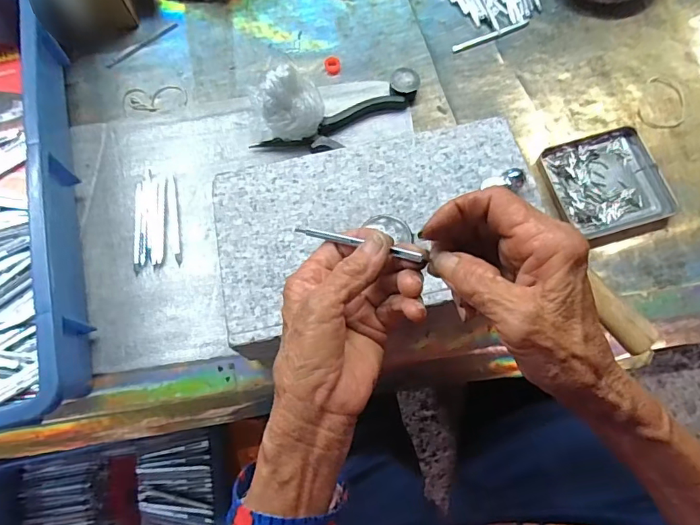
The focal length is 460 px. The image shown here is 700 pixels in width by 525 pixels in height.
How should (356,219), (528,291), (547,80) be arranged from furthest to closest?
(547,80) > (356,219) > (528,291)

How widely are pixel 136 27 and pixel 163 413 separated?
1.401 ft

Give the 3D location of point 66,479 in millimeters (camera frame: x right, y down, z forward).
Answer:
(-359, 276, 586)

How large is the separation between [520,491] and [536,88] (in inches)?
15.37

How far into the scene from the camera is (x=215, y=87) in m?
0.496

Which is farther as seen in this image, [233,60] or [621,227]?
[233,60]

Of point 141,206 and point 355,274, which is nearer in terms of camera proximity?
point 355,274

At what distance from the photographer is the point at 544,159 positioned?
1.463 feet

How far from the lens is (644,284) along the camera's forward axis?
40.2cm

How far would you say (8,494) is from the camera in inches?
22.61

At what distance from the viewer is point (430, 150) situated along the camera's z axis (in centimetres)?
36.9

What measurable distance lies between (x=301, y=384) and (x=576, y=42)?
0.482 meters

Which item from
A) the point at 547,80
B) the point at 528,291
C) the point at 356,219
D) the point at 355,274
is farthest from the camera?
the point at 547,80

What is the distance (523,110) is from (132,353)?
44.0cm

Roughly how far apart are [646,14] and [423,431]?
0.727m

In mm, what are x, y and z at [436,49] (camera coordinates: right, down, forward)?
(94, -230, 499)

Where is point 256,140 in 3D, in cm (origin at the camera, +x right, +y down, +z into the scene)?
(-9.5, -12.4, 46.9)

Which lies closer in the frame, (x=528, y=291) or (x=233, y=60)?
(x=528, y=291)

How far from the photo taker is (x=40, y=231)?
357 millimetres

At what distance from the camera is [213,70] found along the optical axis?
50.6cm

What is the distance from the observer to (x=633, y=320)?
11.89 inches

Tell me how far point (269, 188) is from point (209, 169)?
128 mm

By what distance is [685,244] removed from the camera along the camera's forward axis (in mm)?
413
